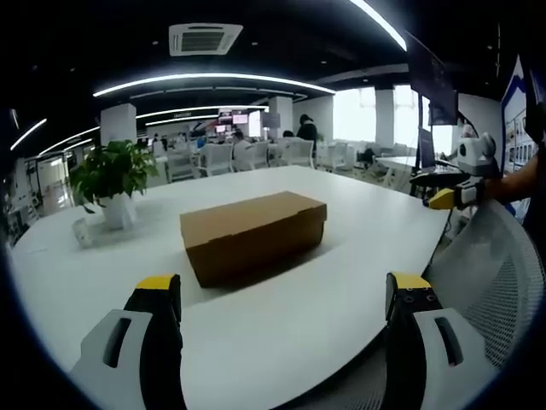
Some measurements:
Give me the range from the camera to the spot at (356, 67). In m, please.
3.565

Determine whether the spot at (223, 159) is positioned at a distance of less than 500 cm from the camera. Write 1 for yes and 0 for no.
1

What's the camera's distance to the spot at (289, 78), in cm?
462.1

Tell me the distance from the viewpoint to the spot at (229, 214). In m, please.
0.358

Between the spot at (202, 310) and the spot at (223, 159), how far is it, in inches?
107.1

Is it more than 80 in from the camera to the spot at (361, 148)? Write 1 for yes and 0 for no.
1

